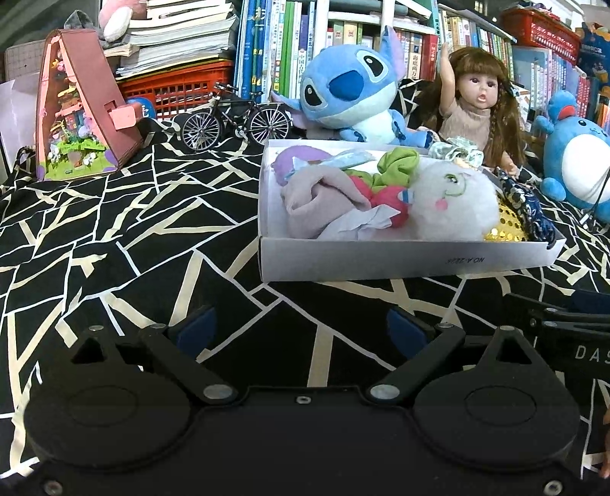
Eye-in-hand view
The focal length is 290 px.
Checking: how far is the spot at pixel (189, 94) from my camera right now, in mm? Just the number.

418

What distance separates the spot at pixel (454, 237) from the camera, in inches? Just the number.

7.4

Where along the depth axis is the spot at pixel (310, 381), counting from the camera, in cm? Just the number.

13.5

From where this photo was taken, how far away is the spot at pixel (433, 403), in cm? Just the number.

4.9

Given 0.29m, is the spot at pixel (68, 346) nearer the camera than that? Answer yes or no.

Yes.

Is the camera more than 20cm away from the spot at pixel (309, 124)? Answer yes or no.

Yes.

